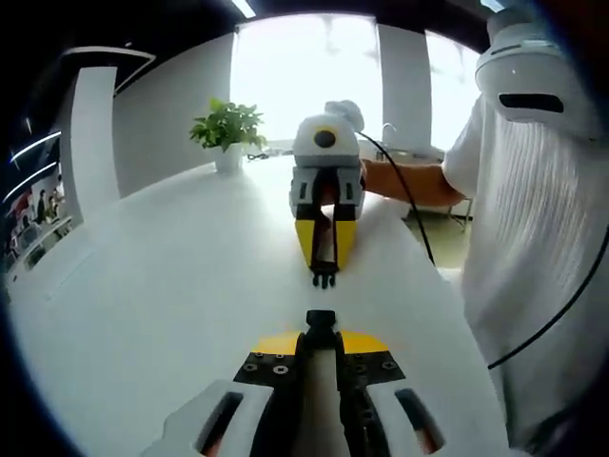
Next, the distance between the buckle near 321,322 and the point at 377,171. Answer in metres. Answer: Somewhere around 0.274 m.
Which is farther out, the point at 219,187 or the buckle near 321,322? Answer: The point at 219,187 lies farther out.
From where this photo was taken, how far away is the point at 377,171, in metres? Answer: 0.318 m, roughly.
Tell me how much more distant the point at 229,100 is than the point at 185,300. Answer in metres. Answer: Roughly 1.587 m farther from the camera.
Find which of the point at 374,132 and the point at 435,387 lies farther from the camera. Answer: The point at 374,132, I'd say.
